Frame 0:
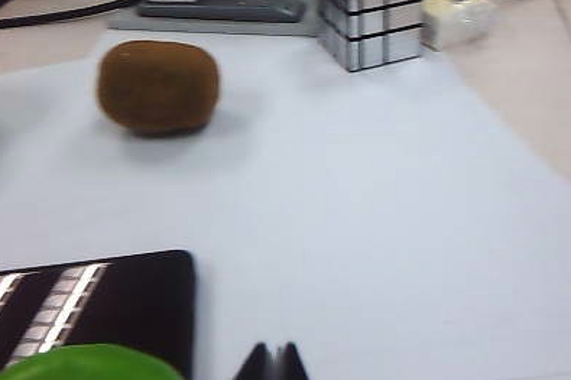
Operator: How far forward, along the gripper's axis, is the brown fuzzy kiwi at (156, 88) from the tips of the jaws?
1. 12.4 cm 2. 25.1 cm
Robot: 2.
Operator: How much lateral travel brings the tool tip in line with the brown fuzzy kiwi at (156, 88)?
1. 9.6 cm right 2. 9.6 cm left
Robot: 2.
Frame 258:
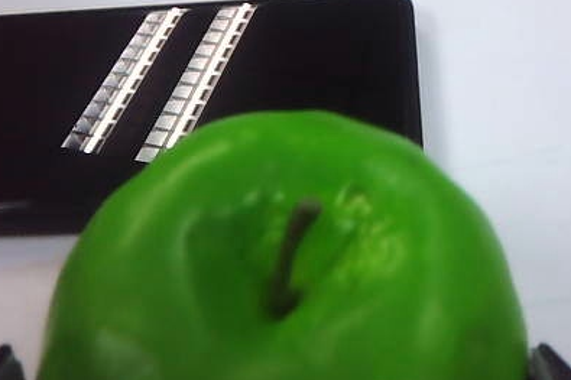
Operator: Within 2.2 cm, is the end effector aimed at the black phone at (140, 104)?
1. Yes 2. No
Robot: 2.
